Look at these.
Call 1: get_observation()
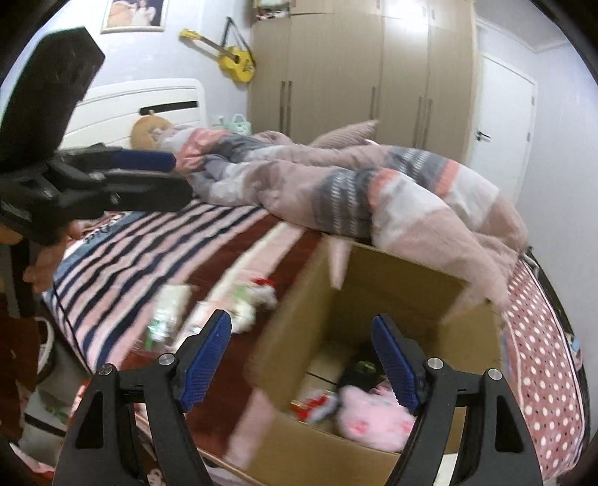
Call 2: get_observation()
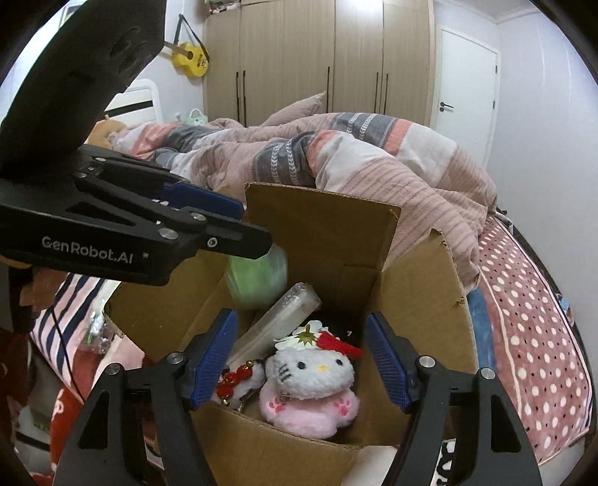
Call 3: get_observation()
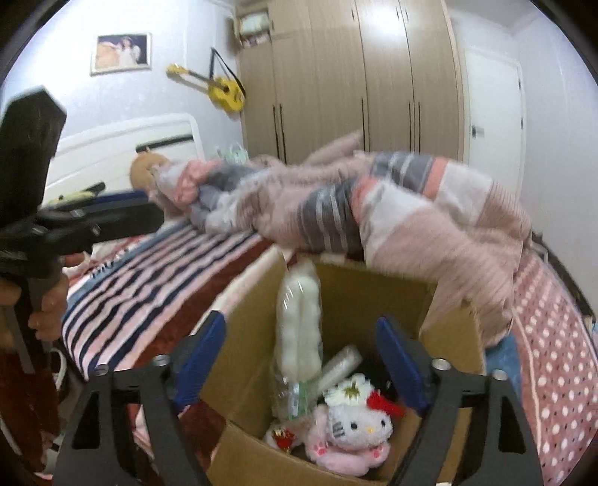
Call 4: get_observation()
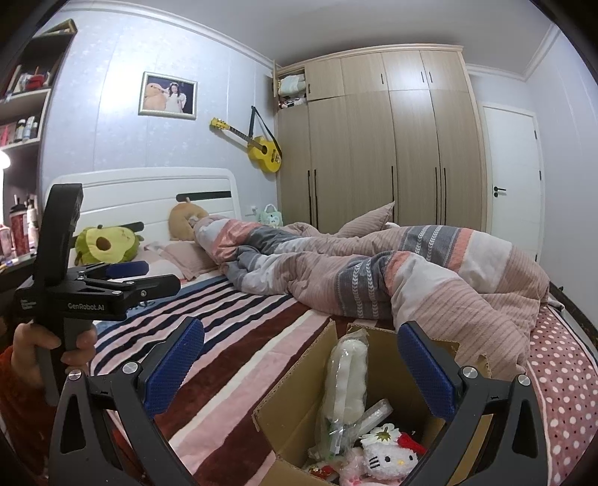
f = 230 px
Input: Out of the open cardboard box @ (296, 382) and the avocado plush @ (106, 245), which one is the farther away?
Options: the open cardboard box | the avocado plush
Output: the avocado plush
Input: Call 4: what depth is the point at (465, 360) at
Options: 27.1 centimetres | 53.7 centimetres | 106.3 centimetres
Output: 27.1 centimetres
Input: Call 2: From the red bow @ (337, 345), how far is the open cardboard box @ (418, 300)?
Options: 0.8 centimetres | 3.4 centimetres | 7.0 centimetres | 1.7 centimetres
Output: 7.0 centimetres
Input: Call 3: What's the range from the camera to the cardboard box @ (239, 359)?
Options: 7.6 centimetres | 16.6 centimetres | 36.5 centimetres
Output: 16.6 centimetres
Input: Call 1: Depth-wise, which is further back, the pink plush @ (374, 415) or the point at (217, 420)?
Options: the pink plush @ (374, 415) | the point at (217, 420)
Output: the point at (217, 420)
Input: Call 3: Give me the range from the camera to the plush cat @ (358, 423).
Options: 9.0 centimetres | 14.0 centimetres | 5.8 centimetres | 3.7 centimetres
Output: 14.0 centimetres
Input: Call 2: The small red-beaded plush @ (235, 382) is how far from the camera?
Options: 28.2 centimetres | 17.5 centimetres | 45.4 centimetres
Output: 17.5 centimetres
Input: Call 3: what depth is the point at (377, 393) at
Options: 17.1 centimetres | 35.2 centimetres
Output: 17.1 centimetres
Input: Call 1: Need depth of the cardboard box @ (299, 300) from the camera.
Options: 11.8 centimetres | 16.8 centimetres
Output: 16.8 centimetres
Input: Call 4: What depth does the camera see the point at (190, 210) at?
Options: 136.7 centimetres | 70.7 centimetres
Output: 136.7 centimetres
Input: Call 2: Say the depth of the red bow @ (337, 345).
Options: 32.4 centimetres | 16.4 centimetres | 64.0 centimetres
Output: 16.4 centimetres
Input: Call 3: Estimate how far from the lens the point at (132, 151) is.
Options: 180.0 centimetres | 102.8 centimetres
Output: 102.8 centimetres
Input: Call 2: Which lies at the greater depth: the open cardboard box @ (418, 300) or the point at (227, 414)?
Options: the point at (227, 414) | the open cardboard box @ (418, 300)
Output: the open cardboard box @ (418, 300)
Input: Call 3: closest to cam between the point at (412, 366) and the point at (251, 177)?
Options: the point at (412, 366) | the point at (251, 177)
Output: the point at (412, 366)
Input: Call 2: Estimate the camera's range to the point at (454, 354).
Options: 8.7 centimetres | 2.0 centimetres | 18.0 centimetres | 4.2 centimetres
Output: 8.7 centimetres
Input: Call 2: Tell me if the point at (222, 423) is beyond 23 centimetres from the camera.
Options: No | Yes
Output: No
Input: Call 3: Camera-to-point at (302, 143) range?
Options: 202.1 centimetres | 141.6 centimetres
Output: 202.1 centimetres
